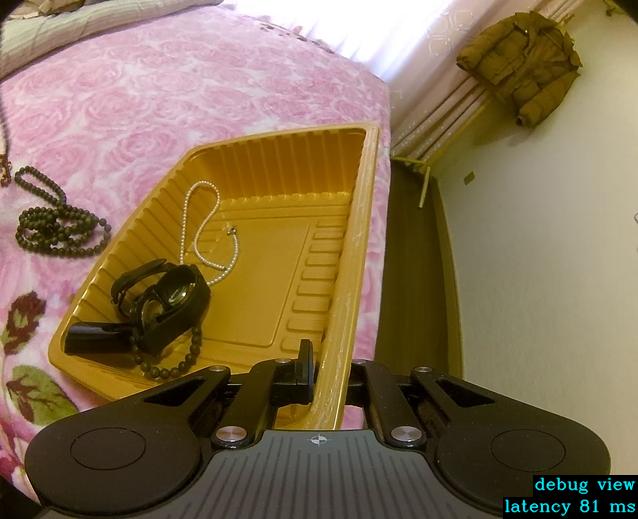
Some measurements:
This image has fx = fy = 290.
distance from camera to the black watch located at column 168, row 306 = 209 millimeters
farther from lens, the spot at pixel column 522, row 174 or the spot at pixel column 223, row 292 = the spot at pixel column 522, row 174
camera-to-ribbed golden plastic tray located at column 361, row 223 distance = 164 millimeters
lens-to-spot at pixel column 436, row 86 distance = 1469 millimeters
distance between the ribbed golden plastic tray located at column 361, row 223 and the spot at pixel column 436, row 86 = 1875 millimeters
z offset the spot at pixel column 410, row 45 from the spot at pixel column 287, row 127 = 795 millimeters
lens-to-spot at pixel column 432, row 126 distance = 1651 millimeters
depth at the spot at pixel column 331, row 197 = 285 millimeters
